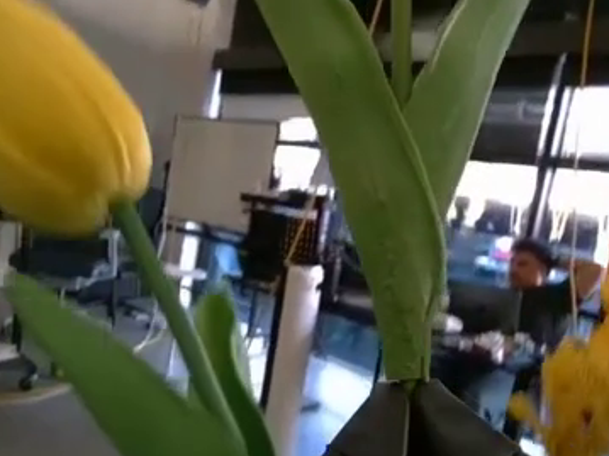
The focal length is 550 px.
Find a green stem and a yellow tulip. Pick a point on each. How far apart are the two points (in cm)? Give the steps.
Green stem: at (124, 211), depth ≈ 12.2 cm
Yellow tulip: at (38, 112), depth ≈ 11.0 cm
Difference in the image plane ≈ 2.2 cm
Depth difference = 12.2 - 11.0 = 1.2 cm
Distance = √(difference in the image plane² + depth difference²) = √(2.2² + 1.2²) = 2.5 cm
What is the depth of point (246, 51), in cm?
420.2
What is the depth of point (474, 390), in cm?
230.9
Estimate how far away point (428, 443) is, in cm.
8.2
